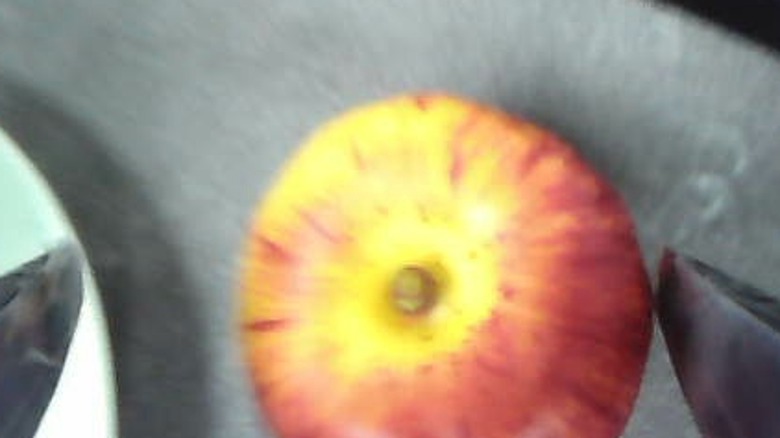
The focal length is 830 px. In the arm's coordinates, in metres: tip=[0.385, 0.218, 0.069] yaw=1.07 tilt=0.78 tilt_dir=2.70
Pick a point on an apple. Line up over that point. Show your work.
Apple: at (451, 298)
Where the gripper would land: (372, 269)
Error right in the picture ~ 0.011 m
Error up in the picture ~ -0.006 m
Picture right, in the arm's axes = (cos(yaw), sin(yaw)) = (cos(1.07), sin(1.07)) = (0.480, 0.877)
Picture up, in the arm's axes = (-sin(yaw), cos(yaw)) = (-0.877, 0.480)
Move = error right * picture right + error up * picture up = 0.011 * (0.480, 0.877) + (-0.006) * (-0.877, 0.480) = (0.011, 0.007) m
Goal = tip + move = (0.385, 0.218) + (0.011, 0.007) = (0.396, 0.225) m
Distance to move = sqrt(0.011**2 + 0.007**2) = 0.013 m
Lined up already (within 0.02 m)? 0.013 < 0.02, so yes
